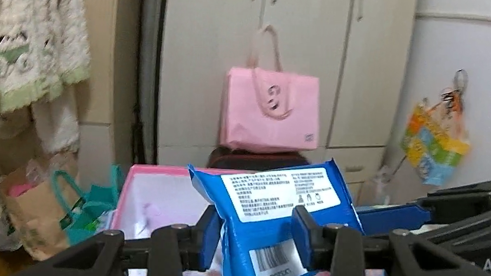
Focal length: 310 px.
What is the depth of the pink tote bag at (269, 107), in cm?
111.1
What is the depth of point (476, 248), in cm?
9.4
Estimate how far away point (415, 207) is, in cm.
18.7
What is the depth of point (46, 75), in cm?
75.0
